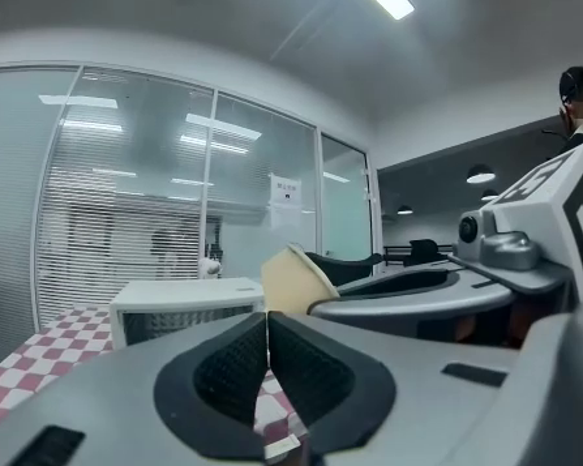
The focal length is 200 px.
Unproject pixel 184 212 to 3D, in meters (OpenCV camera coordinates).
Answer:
(-0.693, -0.127, 1.154)

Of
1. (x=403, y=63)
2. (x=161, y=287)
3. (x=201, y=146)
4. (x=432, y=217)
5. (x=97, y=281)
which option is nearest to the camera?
(x=161, y=287)

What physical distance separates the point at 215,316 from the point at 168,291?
0.731 feet

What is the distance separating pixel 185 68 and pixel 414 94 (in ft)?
8.722

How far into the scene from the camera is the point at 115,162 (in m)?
0.878

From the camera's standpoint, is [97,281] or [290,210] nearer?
[97,281]

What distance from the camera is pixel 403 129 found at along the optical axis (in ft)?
7.158

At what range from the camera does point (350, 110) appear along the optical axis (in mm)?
2227

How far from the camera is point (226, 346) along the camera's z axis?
7.4 centimetres

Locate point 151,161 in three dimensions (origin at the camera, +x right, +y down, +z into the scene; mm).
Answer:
(-895, -453, 1018)

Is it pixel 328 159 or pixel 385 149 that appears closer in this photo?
pixel 328 159

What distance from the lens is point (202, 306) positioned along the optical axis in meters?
0.421

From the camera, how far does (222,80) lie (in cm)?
128.2

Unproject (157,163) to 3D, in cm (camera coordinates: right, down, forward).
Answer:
(-86.5, -43.9, 103.9)

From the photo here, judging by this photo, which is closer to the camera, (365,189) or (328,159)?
(328,159)

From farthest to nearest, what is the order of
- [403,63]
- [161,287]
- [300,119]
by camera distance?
[403,63] → [300,119] → [161,287]

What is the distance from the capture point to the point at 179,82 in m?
1.085

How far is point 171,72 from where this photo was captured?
3.405 feet

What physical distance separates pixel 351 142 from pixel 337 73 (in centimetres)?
102.9

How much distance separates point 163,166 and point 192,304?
1.072 metres

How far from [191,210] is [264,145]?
80.4 centimetres

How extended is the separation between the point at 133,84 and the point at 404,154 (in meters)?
2.852

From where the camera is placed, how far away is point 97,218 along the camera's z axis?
2.718 feet
